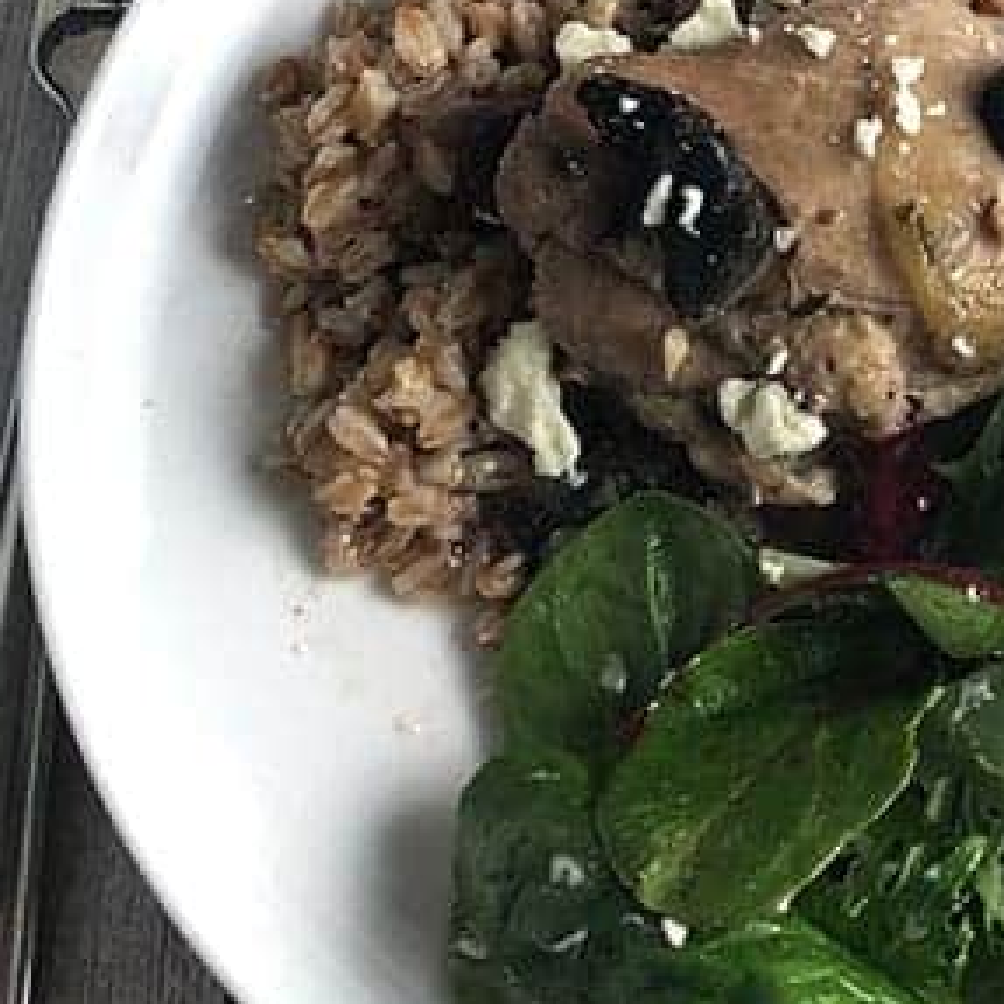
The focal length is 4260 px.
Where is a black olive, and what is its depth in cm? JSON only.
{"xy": [683, 194], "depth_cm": 61.4}
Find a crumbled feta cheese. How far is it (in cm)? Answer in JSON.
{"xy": [529, 400], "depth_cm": 64.6}
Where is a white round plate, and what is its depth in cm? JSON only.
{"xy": [390, 715], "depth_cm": 65.1}
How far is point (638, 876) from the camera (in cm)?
61.2
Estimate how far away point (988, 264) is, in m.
0.631
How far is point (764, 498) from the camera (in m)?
0.648
